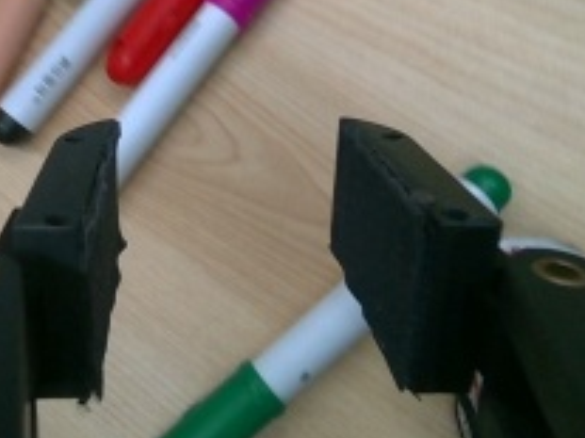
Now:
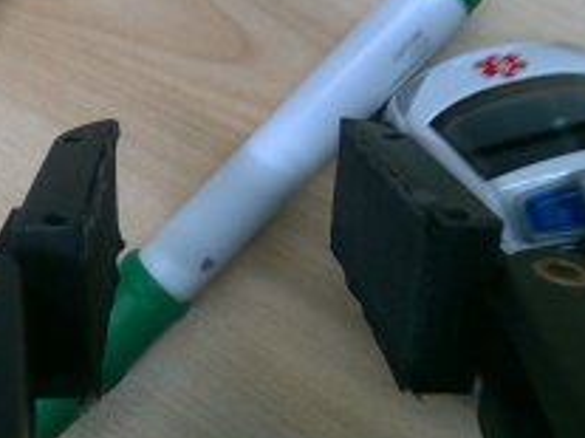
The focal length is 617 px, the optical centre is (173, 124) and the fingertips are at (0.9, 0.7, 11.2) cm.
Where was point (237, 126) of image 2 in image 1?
[327, 275]
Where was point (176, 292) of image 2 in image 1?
[279, 394]
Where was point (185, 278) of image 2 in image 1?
[286, 385]
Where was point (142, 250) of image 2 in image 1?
[253, 360]
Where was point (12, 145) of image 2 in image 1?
[153, 270]
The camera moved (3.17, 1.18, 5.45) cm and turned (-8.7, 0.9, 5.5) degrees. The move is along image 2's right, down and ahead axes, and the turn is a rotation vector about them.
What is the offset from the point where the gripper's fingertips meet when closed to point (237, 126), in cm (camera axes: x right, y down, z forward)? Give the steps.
Same point in image 1: (327, 275)
Lens distortion: small
With the camera's turn undone = (327, 275) rotated by (8.7, -0.9, -5.5) degrees = (322, 164)
Parallax in x = 322 - 237 = 85 px
Pixels from centre = 322 - 173 = 149 px
Depth = (focal length × move right - pixels from centre × move ahead) / parallax = (617 × 3.17 - 149 × 5.45) / 85 = (1955.89 - 812.05) / 85 = 1143.84 / 85 = 13.5 cm
Right of the camera = (x - centre x) × depth / focal length = (237 - 173) × 13.5 / 617 = 1.4 cm
Down from the camera = (y - centre y) × depth / focal length = (126 - 124) × 13.5 / 617 = 0.0 cm
Offset = (right, down, depth) - fingertips = (1.4, 0.0, 13.5) - (0.9, 0.7, 11.2) = (0.5, -0.7, 2.3) cm
Would the fingertips close on that exact spot? no
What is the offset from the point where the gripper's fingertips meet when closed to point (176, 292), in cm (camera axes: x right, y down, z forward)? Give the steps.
Same point in image 1: (279, 394)
Lens distortion: small
With the camera's turn undone = (279, 394) rotated by (8.7, -0.9, -5.5) degrees = (284, 278)
Parallax in x = 284 - 176 = 108 px
Pixels from centre = 284 - 173 = 111 px
Depth = (focal length × move right - pixels from centre × move ahead) / parallax = (617 × 3.17 - 111 × 5.45) / 108 = (1955.89 - 604.95) / 108 = 1350.94 / 108 = 12.5 cm
Right of the camera = (x - centre x) × depth / focal length = (176 - 173) × 12.5 / 617 = 0.1 cm
Down from the camera = (y - centre y) × depth / focal length = (292 - 124) × 12.5 / 617 = 3.4 cm
Offset = (right, down, depth) - fingertips = (0.1, 3.4, 12.5) - (0.9, 0.7, 11.2) = (-0.8, 2.7, 1.3) cm
Would the fingertips close on that exact spot? no
